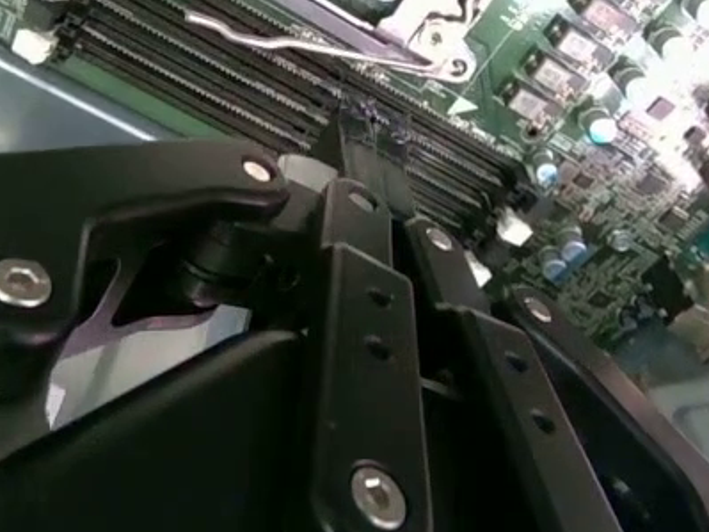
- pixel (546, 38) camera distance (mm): 195
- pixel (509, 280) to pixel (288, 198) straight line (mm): 148
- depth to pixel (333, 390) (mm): 74
